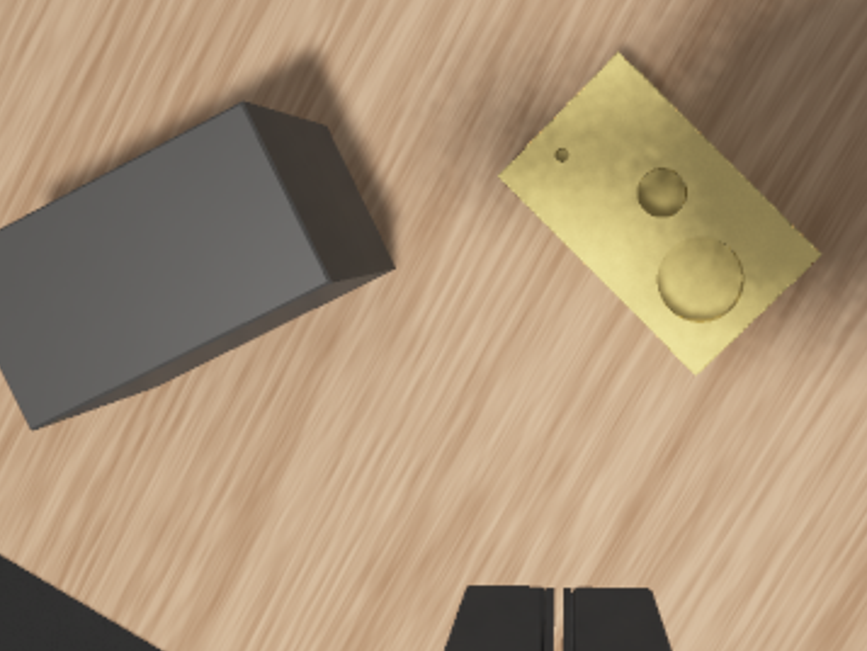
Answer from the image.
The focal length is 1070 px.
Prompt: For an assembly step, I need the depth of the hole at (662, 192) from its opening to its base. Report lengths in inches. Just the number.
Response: 0.4

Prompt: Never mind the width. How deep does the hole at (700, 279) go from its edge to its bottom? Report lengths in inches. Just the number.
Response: 0.3

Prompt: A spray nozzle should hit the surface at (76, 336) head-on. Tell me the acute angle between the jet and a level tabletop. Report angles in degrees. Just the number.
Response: 90

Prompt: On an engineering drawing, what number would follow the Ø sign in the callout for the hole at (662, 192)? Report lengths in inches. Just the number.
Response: 0.6

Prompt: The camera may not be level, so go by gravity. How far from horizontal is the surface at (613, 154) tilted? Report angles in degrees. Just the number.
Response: 0

